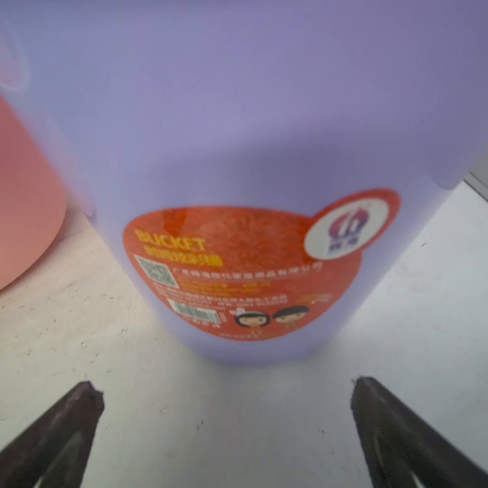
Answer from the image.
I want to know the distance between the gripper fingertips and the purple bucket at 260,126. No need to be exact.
About 3 in from the purple bucket at 260,126.
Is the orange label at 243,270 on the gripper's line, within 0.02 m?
no
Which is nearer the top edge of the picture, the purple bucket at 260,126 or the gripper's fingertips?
The purple bucket at 260,126 is closer to the top edge than the gripper's fingertips.
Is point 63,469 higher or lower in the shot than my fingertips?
Point 63,469 is lower in the shot.
